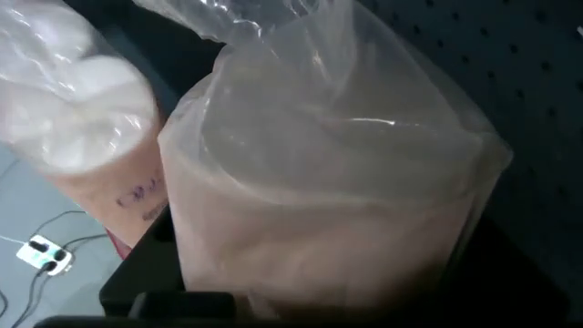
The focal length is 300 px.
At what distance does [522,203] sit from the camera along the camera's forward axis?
10.27 inches

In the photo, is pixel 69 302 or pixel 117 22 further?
pixel 69 302

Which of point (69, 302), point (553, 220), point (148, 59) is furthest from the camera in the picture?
point (69, 302)

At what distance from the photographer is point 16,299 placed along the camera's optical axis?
1.122 metres

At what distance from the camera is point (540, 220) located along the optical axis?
0.836 ft

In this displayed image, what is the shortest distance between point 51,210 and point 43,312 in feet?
1.261

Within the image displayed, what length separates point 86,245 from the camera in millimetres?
1201

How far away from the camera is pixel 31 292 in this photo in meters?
1.133

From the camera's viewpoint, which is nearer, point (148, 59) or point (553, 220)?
point (553, 220)

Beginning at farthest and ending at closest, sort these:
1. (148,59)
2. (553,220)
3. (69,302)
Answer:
(69,302) → (148,59) → (553,220)

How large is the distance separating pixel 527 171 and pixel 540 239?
2.51 inches

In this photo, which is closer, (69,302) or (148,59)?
(148,59)

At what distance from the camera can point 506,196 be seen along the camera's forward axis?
0.877ft

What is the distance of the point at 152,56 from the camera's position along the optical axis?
0.481m

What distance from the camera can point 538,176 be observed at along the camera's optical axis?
0.243 m

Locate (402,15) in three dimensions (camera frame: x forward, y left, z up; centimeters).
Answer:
(27.4, -10.4, 13.8)

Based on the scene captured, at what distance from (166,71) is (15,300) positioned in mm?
1231

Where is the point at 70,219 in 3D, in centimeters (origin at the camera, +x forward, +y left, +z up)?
(123.2, 89.2, -21.9)

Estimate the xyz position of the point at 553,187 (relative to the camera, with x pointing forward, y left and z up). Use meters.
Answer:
(0.238, -0.211, -0.017)

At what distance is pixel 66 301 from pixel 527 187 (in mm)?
1438

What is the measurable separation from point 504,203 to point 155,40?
1.758ft

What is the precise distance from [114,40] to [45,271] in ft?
3.621

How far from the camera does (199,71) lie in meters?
0.455
